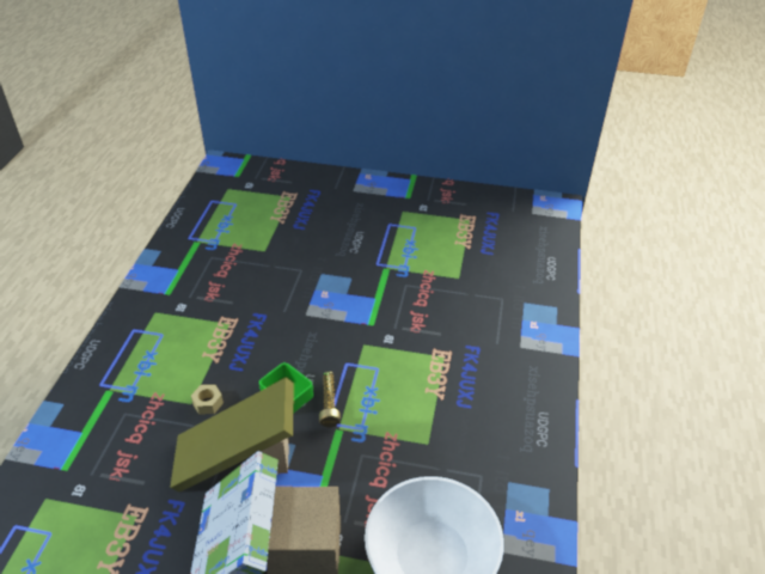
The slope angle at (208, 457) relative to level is 35°.
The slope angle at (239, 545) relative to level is 49°.
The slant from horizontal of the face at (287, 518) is 0°.
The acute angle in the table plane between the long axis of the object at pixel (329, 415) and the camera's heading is 5°.
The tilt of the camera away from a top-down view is 47°.
